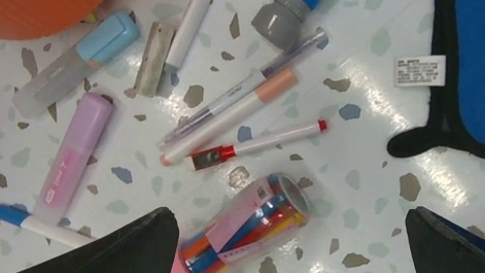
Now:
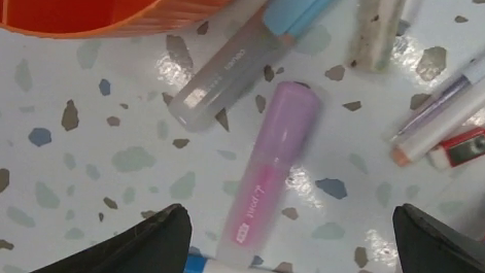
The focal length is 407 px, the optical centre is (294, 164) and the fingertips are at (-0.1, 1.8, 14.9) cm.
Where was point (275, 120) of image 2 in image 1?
[78, 119]
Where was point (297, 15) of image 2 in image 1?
[98, 48]
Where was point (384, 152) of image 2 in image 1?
[158, 154]
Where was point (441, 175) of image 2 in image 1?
[196, 177]
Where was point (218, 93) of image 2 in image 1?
[46, 93]
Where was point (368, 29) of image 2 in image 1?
[142, 65]
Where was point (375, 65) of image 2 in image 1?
[141, 90]
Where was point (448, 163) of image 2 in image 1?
[194, 168]
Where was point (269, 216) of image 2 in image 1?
[75, 188]
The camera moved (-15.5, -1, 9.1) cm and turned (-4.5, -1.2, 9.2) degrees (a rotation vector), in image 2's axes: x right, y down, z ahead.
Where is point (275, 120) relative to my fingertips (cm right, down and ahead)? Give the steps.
Same point in image 1: (78, 119)
Lens distortion: small
With the camera's turn undone = (78, 119) rotated by (4.5, 1.2, -9.2) degrees = (80, 122)
Parallax in x = 80 - 275 = -195 px
Pixels from centre = 80 - 294 = -214 px
Depth = (focal length * move right - pixels from centre * move ahead) / parallax = (407 * (-15.5) - (-214) * 9.1) / (-195) = (-6308.5 - (-1947.4)) / (-195) = -4361.1 / (-195) = 22.4 cm
Right of the camera = (x - centre x) * depth / focal length = (275 - 294) * 22.4 / 407 = -1.0 cm
Down from the camera = (y - centre y) * depth / focal length = (120 - 164) * 22.4 / 407 = -2.4 cm
Offset = (right, down, depth) - fingertips = (-1.0, -2.4, 22.4) - (-0.1, 1.8, 14.9) = (-0.9, -4.2, 7.5) cm
If I closed now, would that point be between the fingertips? no
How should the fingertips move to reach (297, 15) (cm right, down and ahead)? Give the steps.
Same point in image 1: (98, 48)
Lens distortion: small
With the camera's turn undone = (98, 48) rotated by (4.5, 1.2, -9.2) degrees = (85, 47)
Parallax in x = 85 - 297 = -212 px
Pixels from centre = 85 - 294 = -209 px
Depth = (focal length * move right - pixels from centre * move ahead) / parallax = (407 * (-15.5) - (-209) * 9.1) / (-212) = (-6308.5 - (-1901.9)) / (-212) = -4406.6 / (-212) = 20.8 cm
Right of the camera = (x - centre x) * depth / focal length = (297 - 294) * 20.8 / 407 = 0.2 cm
Down from the camera = (y - centre y) * depth / focal length = (15 - 164) * 20.8 / 407 = -7.6 cm
Offset = (right, down, depth) - fingertips = (0.2, -7.6, 20.8) - (-0.1, 1.8, 14.9) = (0.3, -9.4, 5.9) cm
If I closed now, would that point be between the fingertips? no
